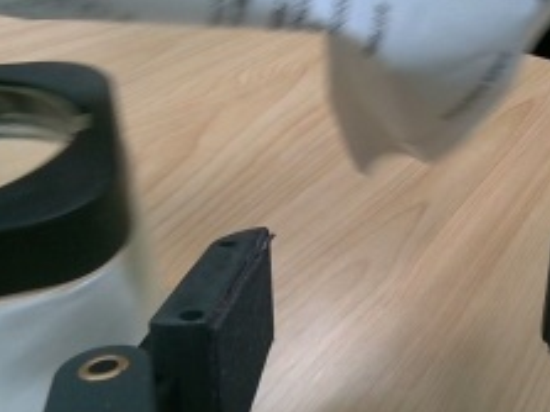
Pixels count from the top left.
How do the spot at pixel (307, 228) and the spot at pixel (72, 136) compare, which is closer to the camera? the spot at pixel (72, 136)
Relative to the camera, is the spot at pixel (516, 349) nearer than the spot at pixel (173, 193)? True or false? true
Can you estimate how far the spot at pixel (213, 378) is from the spot at pixel (516, 349), in millimeters? 131 millimetres
I need the actual distance from the spot at pixel (260, 87) to the spot at pixel (173, 193), not the on-screen one. [millimeters] 121 millimetres
What's the distance from my viewpoint to the spot at pixel (413, 203), in millimeters? 234 millimetres
Answer this for the image: the spot at pixel (260, 87) closer to the camera than the spot at pixel (213, 378)? True or false? false
Work out how far the spot at pixel (413, 203) is from the spot at pixel (72, 136). [millimeters] 155 millimetres
